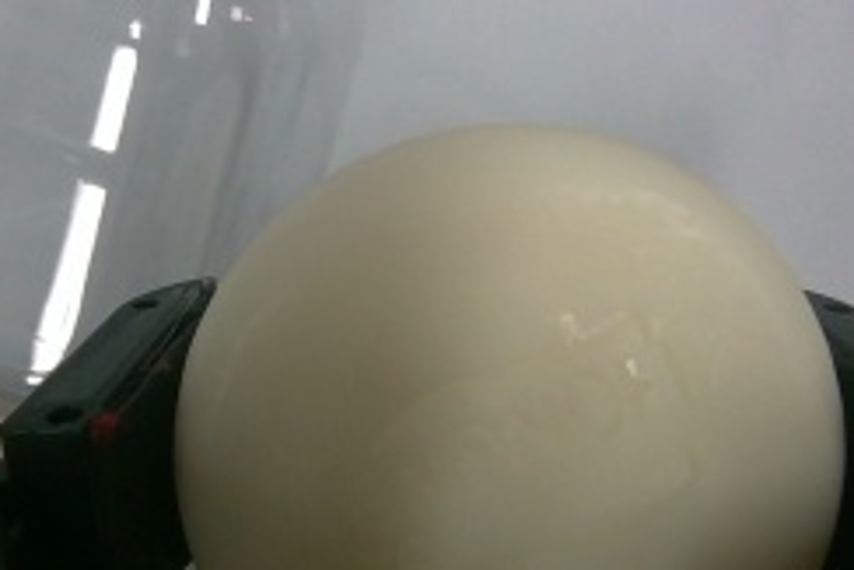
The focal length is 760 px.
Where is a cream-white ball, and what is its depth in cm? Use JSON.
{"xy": [509, 414], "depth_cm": 6.6}
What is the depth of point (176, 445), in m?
0.08
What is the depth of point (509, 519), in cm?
6.6
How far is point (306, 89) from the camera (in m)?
0.14
